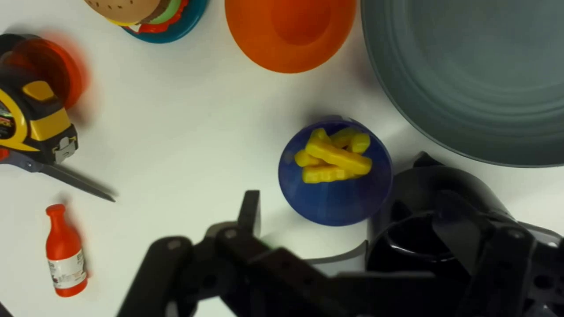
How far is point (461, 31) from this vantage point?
0.245m

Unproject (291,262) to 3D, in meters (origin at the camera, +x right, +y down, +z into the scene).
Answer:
(0.002, 0.030, 0.092)

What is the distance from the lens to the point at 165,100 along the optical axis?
302 millimetres

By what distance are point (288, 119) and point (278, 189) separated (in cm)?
7.2

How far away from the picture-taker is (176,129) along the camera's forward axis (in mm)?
311

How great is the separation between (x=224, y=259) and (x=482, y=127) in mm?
242

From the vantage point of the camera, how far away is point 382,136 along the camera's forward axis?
0.941 ft

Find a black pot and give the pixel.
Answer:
[440,189]

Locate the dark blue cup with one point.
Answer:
[332,202]

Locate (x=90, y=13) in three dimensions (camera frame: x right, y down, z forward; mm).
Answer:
(-169, -128, 283)

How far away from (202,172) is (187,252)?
0.741 ft

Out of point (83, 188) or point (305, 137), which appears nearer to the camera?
point (305, 137)

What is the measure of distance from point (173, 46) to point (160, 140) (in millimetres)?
91

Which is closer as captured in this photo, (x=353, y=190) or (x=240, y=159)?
(x=353, y=190)

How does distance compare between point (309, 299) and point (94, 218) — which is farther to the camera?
point (94, 218)

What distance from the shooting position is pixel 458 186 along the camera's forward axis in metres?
0.249

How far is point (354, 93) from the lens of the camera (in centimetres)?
27.7

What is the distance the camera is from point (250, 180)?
32.1 cm

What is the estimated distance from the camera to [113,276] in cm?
39.5
